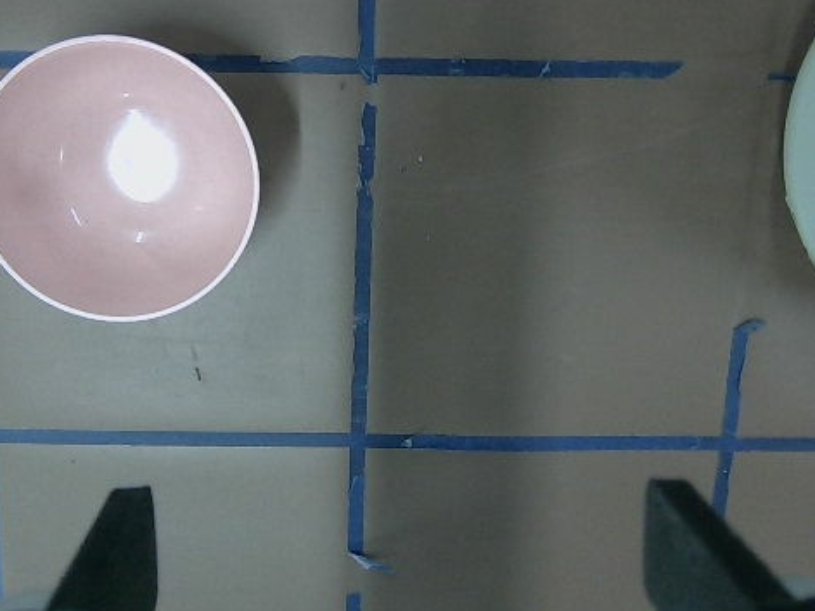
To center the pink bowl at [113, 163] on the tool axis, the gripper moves 14 cm to the left and 6 cm up.
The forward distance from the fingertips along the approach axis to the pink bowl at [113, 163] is 32 cm.
